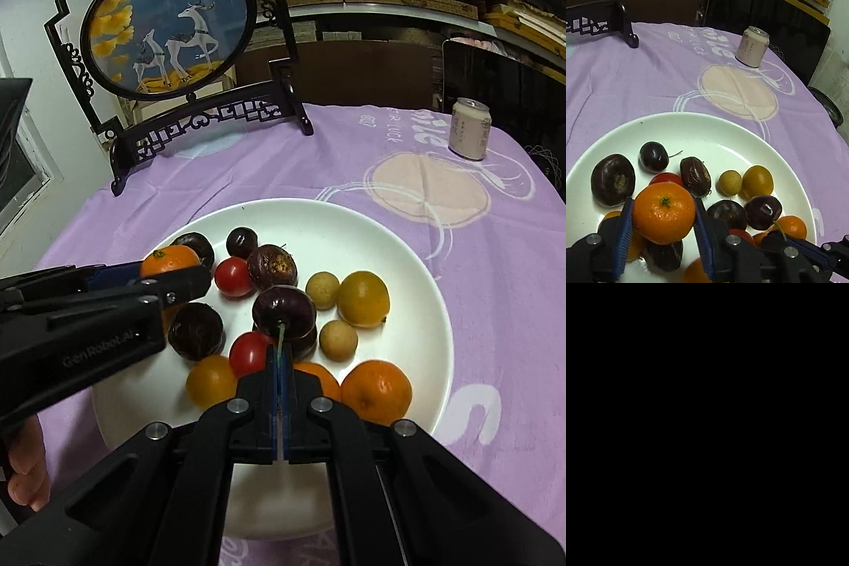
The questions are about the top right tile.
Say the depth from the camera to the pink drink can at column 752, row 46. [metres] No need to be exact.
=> 0.41 m
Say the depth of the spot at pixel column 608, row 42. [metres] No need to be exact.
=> 0.35 m
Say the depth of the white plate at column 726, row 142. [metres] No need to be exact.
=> 0.24 m
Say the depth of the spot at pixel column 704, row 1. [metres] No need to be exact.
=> 0.89 m
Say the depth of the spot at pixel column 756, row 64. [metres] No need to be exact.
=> 0.45 m
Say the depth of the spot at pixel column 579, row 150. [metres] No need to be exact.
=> 0.18 m
